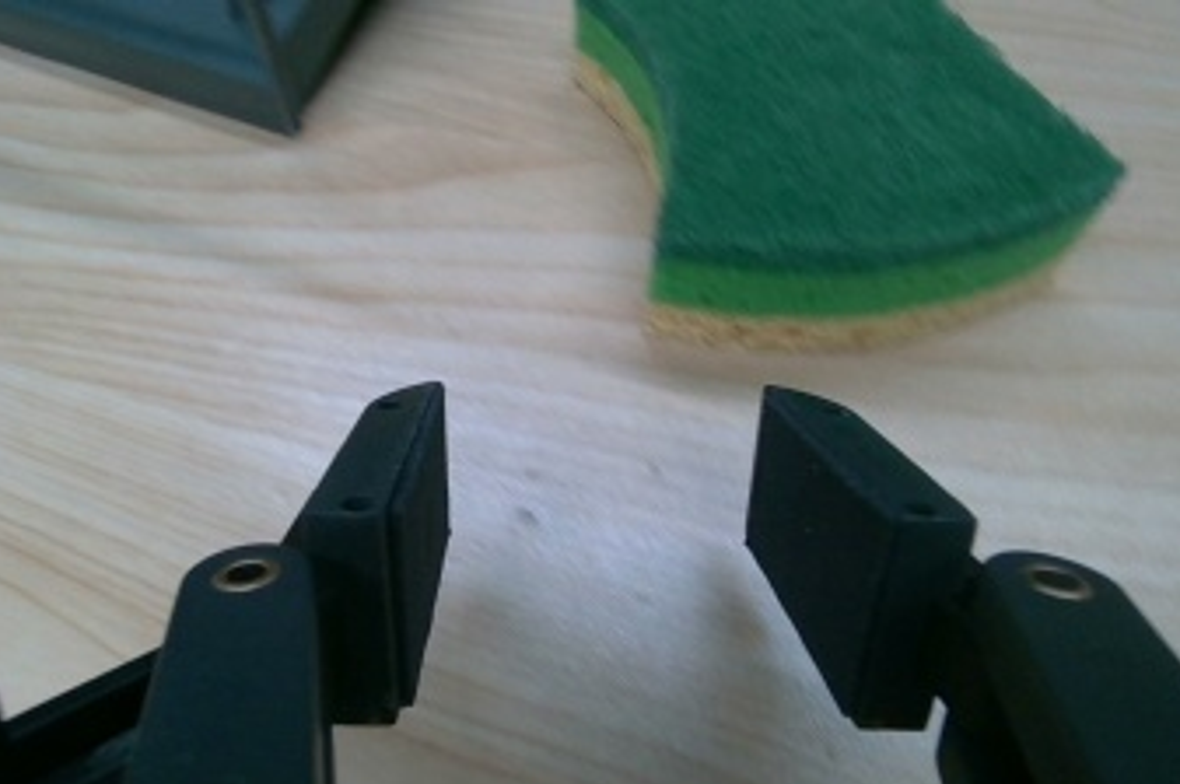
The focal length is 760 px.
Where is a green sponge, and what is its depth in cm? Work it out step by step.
Location: (877, 176)
Opposite edges: (656, 175), (1118, 175)
Span in pixels = 1118 - 656 = 462 px
Actual span ~ 7.3 cm
Depth = focal length * actual span / span in pixels = 760 * 7.3 / 462 = 12.0 cm
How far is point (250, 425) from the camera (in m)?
0.135
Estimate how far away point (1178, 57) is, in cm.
17.9
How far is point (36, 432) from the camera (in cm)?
13.7
